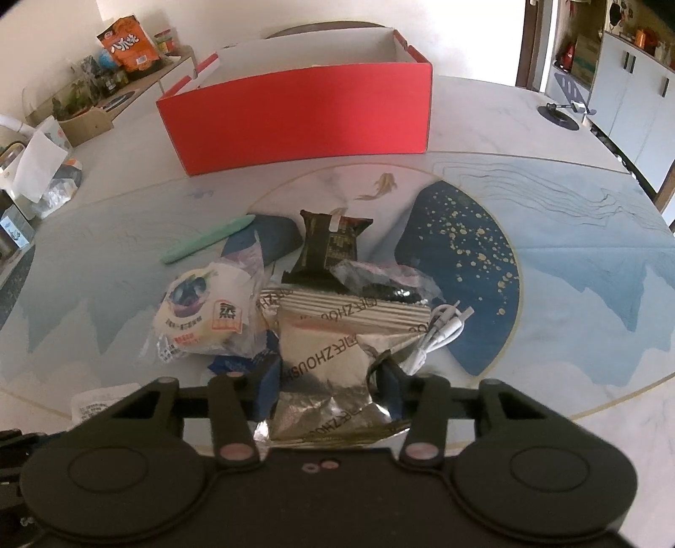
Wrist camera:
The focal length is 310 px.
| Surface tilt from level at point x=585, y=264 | 0° |
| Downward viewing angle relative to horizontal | 54° |
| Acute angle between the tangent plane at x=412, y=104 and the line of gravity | 3° |
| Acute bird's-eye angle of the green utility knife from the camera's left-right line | 26° |
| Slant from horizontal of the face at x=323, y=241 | 8° |
